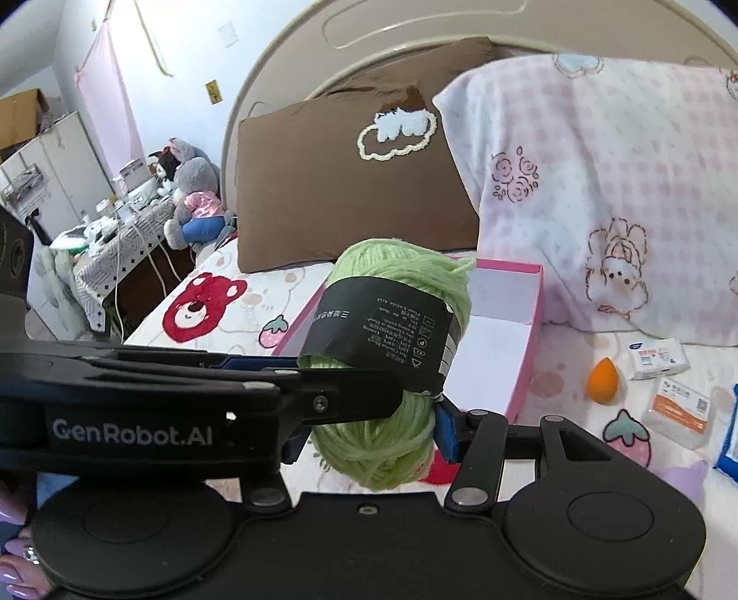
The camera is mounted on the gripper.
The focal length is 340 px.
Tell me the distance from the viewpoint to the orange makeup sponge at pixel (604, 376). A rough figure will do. 32cm.
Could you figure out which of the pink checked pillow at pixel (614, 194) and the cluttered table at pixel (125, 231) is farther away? The cluttered table.
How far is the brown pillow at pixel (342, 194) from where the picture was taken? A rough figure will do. 59cm.
